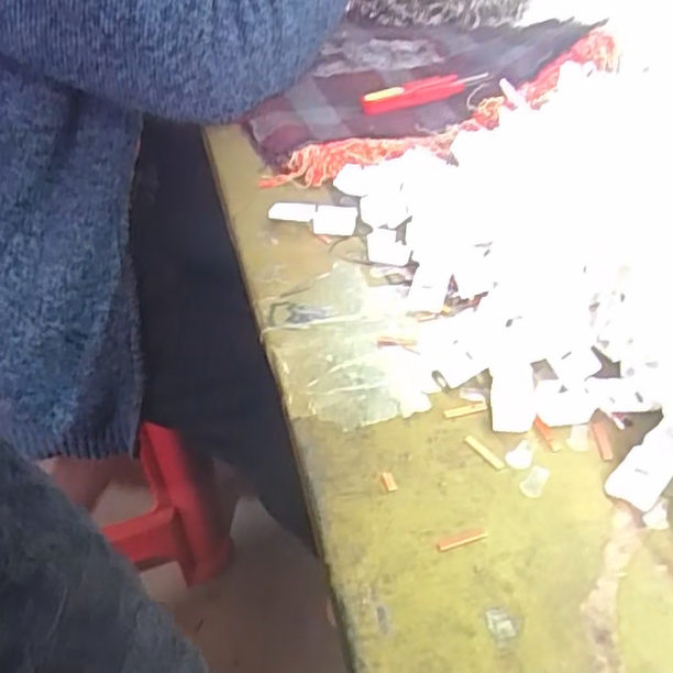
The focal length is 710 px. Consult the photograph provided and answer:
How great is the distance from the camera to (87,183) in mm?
641

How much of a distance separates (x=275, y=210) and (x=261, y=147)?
0.103 meters

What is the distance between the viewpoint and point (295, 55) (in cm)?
58.8

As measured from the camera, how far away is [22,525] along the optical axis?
241 mm

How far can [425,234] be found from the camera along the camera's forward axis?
452 mm

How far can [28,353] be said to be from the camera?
0.632 m

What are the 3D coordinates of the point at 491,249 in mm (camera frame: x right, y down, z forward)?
(93, -53, 432)

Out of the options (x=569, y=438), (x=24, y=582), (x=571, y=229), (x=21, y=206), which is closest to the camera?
(x=24, y=582)

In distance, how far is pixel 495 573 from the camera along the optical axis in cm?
28.1

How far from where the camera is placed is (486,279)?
0.408 m

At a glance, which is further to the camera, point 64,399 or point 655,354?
point 64,399

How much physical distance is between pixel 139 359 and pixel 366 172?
331 millimetres

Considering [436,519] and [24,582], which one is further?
[436,519]

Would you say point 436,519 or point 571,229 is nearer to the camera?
point 436,519

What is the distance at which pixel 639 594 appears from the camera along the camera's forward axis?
0.275 metres

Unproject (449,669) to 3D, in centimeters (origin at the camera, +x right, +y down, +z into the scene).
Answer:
(4.0, 11.8, 25.3)

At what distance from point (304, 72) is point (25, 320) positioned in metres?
0.325

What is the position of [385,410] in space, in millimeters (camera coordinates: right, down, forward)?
(24, 36, 344)

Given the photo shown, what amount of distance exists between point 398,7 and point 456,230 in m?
0.423

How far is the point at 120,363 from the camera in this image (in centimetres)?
69.3

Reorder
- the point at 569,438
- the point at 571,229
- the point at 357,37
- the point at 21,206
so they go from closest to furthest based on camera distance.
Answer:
the point at 569,438
the point at 571,229
the point at 21,206
the point at 357,37

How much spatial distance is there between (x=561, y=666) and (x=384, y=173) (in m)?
0.318

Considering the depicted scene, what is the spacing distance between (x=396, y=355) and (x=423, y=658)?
159 millimetres
